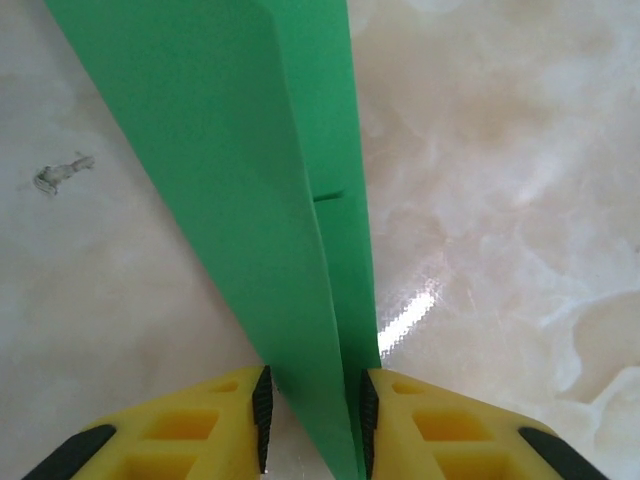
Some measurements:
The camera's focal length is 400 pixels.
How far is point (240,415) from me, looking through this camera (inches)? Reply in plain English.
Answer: The depth of point (240,415) is 2.7 inches.
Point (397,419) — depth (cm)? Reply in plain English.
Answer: Measured from the camera, point (397,419) is 6.7 centimetres away.
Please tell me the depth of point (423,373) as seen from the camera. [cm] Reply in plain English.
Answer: The distance between the lens and point (423,373) is 11.0 centimetres.
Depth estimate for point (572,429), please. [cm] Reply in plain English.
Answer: The estimated depth of point (572,429) from the camera is 11.9 centimetres.
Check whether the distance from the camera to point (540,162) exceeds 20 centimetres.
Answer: No
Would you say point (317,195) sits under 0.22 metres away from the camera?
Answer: Yes
